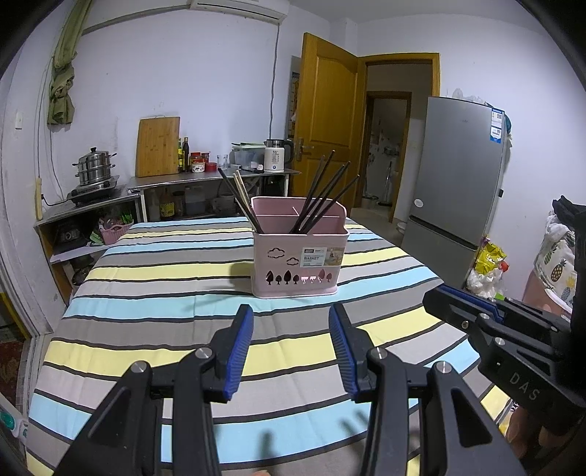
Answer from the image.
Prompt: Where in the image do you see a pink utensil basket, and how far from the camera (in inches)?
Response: (299, 256), 13.1 inches

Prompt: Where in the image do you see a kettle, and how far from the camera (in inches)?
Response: (275, 159), 57.1 inches

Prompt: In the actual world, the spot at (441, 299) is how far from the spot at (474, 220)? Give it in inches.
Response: approximately 46.0 inches

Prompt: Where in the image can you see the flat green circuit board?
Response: I can't find the flat green circuit board in this picture.

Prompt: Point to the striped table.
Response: (147, 271)

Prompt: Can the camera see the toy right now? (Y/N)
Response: N

